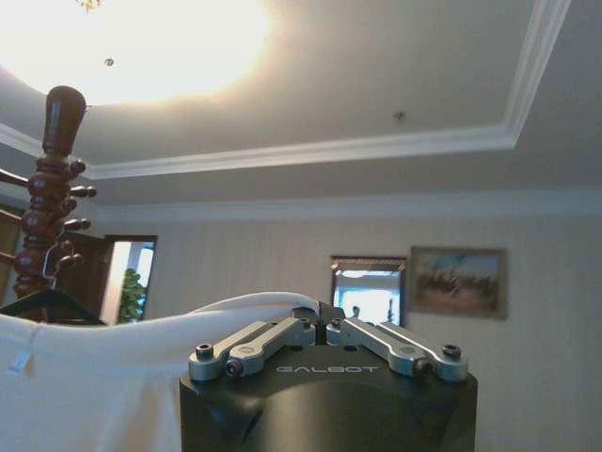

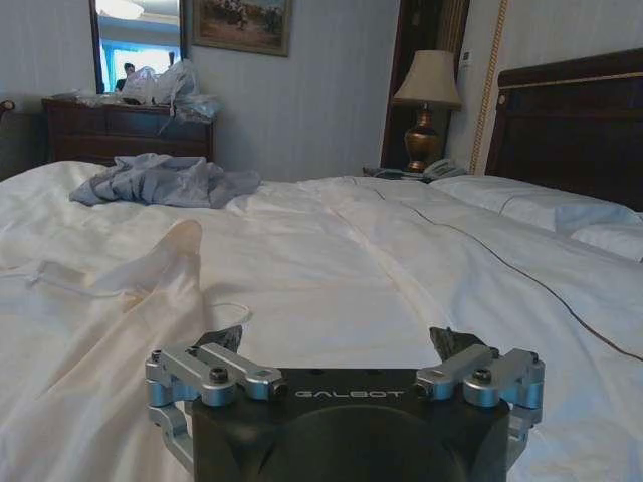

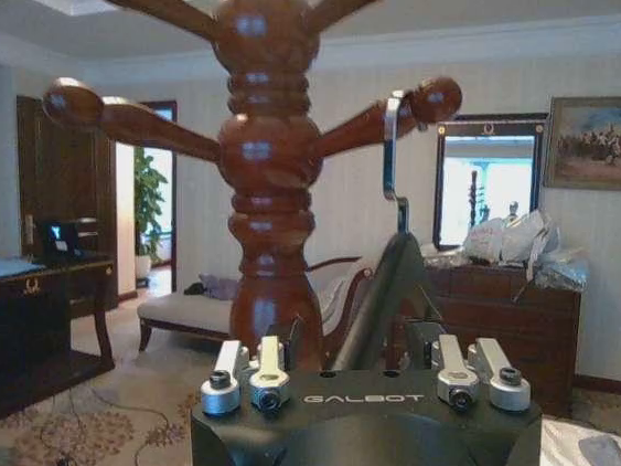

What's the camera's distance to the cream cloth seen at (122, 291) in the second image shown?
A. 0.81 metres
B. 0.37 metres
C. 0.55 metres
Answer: C
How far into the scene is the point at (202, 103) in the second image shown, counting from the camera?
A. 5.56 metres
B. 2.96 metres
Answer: B
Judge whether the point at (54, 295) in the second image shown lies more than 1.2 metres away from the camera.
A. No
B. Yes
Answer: A
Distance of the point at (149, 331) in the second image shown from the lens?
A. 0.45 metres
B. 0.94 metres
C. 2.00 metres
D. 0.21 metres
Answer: A
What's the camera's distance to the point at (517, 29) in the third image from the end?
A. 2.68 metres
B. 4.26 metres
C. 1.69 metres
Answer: C
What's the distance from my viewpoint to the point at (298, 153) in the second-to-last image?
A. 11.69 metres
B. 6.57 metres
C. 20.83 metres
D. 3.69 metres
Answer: D
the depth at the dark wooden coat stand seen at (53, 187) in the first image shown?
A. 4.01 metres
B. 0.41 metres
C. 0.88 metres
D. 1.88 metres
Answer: C
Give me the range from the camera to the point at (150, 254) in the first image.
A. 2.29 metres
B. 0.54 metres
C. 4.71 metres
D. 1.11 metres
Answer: C
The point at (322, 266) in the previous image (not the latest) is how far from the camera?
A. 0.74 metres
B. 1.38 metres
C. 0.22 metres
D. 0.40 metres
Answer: A
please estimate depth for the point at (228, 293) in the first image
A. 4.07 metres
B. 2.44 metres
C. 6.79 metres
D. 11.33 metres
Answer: A
